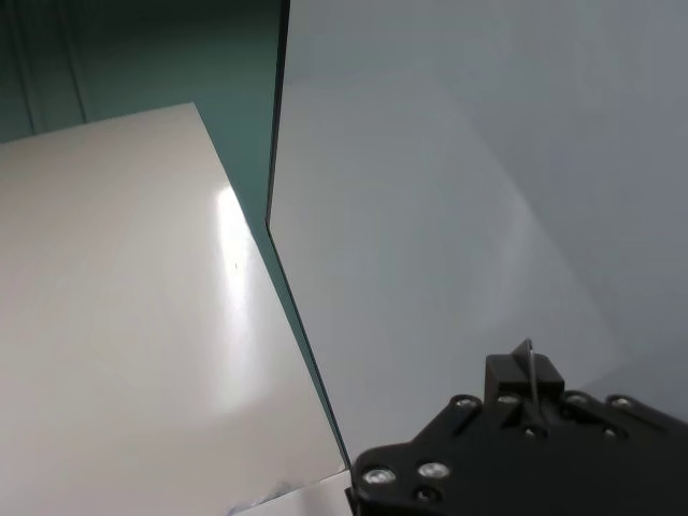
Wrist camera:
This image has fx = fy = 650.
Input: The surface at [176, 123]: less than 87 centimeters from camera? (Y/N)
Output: N
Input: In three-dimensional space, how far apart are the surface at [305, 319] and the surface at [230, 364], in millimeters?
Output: Approximately 458 millimeters.
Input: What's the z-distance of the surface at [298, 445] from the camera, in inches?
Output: About 47.1 inches from the camera.
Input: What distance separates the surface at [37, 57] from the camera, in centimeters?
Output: Its depth is about 181.6 centimeters.
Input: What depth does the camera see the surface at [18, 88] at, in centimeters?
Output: About 176.5 centimeters from the camera.
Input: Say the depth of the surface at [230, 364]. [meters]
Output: 1.290 meters from the camera.
